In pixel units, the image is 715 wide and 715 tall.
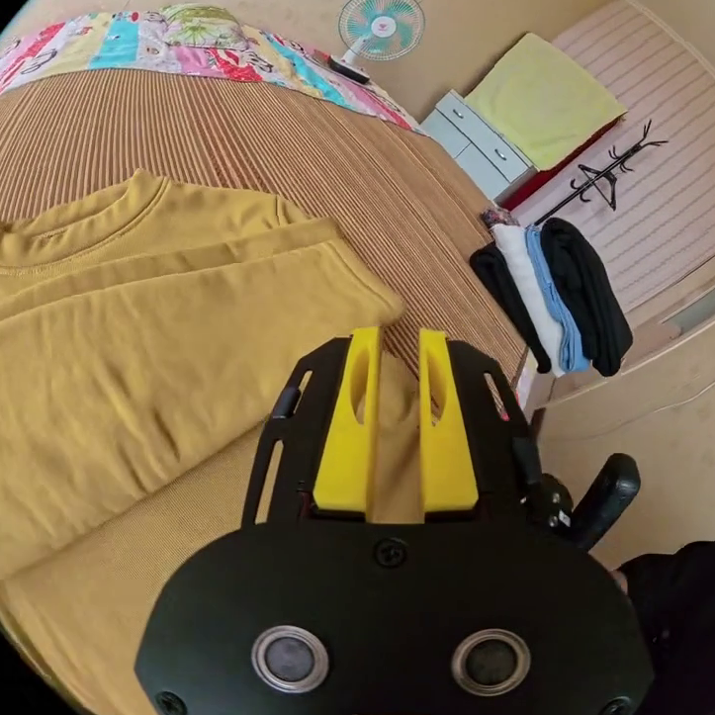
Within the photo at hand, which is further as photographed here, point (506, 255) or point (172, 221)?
point (506, 255)

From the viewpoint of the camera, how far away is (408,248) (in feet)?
1.696

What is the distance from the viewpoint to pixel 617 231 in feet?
5.823

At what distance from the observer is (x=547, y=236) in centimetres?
50.2

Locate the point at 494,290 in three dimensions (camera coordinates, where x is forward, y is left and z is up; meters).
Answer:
(0.646, -0.353, 0.173)

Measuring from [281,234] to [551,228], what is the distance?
1.897ft

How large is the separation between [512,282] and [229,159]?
0.677 meters

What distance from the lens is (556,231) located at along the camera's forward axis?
0.487m

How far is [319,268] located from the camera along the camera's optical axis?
0.307 metres

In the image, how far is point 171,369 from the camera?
0.624ft

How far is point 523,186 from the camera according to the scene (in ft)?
6.400

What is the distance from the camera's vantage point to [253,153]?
0.402 metres

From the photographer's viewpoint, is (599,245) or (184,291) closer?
(184,291)

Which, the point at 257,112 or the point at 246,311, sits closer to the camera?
the point at 246,311

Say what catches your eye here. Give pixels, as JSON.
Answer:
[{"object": "yellow towel", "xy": [543, 99]}]

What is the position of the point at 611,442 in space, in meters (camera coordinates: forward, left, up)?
(1.132, -1.436, -0.535)

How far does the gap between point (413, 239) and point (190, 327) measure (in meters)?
0.477

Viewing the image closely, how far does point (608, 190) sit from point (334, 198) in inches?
112.72
